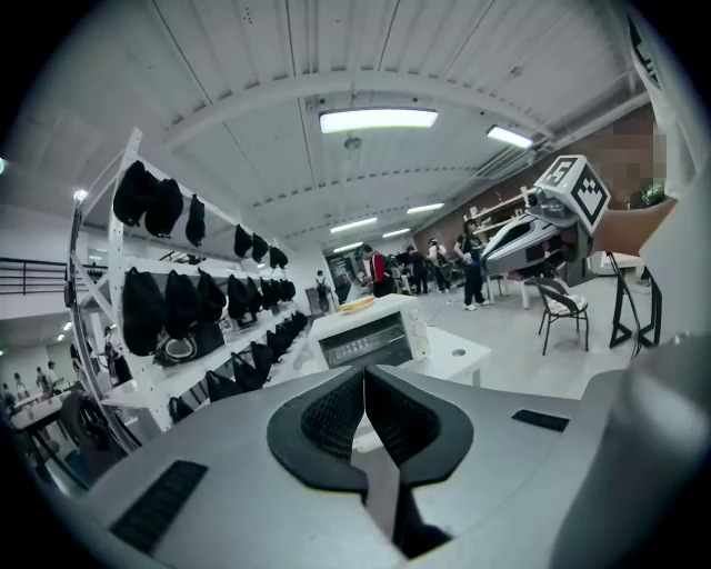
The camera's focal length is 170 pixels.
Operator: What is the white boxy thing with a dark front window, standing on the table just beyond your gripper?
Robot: It looks like a small countertop oven, such as a toaster oven or microwave.
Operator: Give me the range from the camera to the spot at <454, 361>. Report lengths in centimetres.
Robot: 56 centimetres
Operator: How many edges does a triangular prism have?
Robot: A triangular prism has nine edges.
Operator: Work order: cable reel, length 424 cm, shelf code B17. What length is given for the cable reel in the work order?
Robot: 424 cm
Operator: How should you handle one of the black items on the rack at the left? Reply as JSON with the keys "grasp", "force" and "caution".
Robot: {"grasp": "pinch a fold of the soft material near the top", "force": "gentle but firm", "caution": "lift it slowly so it does not snag on the rack or its neighbours"}
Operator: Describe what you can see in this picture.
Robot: Beyond your black gripper fingers is a large bright hall with a white oven on a table, racks of black bags on the left, a second gripper with a printed marker on the right, and people standing in the background.
